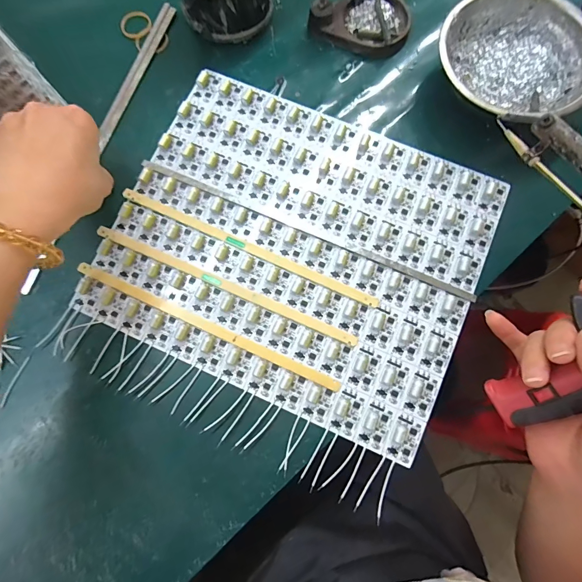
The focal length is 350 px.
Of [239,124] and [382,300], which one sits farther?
[239,124]

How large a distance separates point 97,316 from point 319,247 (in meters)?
0.19

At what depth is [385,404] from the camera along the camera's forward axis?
0.852 feet

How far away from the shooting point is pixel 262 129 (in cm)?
31.2

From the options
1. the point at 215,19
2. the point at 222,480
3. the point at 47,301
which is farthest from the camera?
the point at 215,19

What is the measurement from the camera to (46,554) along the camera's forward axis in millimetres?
244

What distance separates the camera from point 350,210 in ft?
0.96

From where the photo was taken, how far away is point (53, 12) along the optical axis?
13.72 inches

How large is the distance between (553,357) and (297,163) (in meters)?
0.23

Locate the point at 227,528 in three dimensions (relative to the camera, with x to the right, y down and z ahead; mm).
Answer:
(-45, 169, 243)

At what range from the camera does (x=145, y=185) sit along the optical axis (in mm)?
299

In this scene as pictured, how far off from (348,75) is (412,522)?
17.40 inches

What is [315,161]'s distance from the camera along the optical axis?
303mm

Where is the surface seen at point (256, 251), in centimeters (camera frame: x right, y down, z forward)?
(-2.9, -3.2, 28.6)

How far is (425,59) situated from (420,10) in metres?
0.06

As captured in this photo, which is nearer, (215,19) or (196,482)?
(196,482)

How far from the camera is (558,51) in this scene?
309 millimetres

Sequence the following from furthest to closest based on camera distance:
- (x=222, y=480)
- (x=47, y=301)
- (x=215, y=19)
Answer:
(x=215, y=19) > (x=47, y=301) > (x=222, y=480)

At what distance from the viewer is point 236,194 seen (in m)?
0.30

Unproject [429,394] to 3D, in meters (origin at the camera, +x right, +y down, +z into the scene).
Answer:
(0.105, 0.078, 0.261)

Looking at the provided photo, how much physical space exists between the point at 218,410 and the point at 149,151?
23.2 cm

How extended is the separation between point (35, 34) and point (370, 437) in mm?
480

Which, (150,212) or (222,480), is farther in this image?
(150,212)
